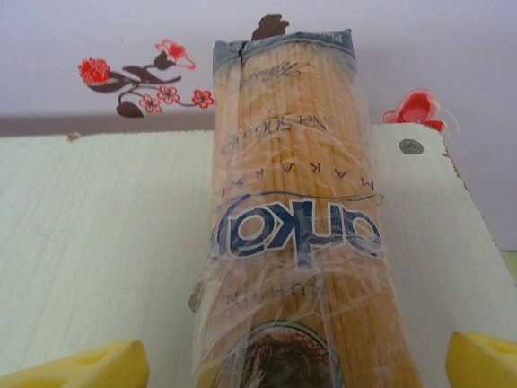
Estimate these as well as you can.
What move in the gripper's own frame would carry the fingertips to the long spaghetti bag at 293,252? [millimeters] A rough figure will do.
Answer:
1 millimeter to the left, then 22 millimeters up, then 16 millimeters forward.
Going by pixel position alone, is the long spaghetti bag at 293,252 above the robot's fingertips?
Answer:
Yes.
